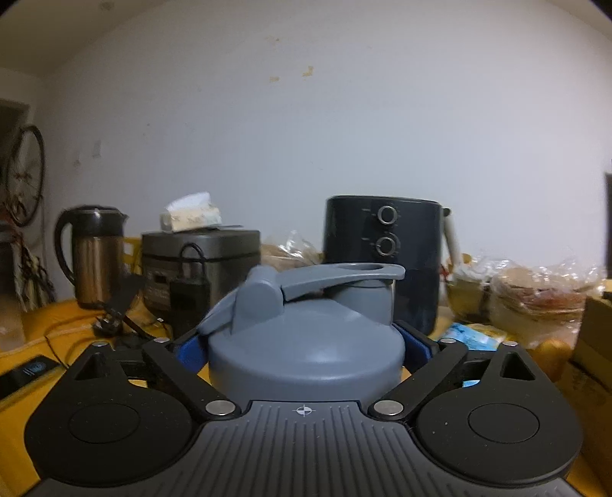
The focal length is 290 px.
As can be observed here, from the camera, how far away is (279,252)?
85.6 cm

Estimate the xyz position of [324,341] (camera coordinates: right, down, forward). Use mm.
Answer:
(7, 29, 97)

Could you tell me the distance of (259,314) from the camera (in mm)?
105

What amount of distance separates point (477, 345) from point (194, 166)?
1.146 metres

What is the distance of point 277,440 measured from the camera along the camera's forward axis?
51 mm

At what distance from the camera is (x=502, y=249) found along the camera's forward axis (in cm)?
86.4

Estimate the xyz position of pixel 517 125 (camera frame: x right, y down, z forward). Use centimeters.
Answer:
(83.4, -51.6, 78.3)

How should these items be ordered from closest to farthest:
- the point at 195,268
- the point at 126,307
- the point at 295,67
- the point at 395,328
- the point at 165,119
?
1. the point at 395,328
2. the point at 126,307
3. the point at 195,268
4. the point at 295,67
5. the point at 165,119

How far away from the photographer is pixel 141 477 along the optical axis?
3.4cm

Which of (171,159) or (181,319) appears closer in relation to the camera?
(181,319)

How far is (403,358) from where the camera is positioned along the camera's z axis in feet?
0.340

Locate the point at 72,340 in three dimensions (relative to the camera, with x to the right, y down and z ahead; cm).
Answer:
(-46.8, 16.6, 41.6)

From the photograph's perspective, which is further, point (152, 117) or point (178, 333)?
point (152, 117)

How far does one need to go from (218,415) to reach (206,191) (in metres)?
1.133

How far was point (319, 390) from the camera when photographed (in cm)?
8.5

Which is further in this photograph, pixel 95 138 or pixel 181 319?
pixel 95 138

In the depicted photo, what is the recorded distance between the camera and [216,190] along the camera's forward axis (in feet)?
3.522

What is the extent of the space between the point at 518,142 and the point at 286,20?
108.9 cm

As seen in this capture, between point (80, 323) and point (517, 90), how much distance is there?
1645 millimetres

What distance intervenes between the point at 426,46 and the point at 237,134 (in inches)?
33.76

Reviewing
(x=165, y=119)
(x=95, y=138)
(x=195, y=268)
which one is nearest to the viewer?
(x=195, y=268)

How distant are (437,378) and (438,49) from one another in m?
1.246

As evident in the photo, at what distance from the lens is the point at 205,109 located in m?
1.047
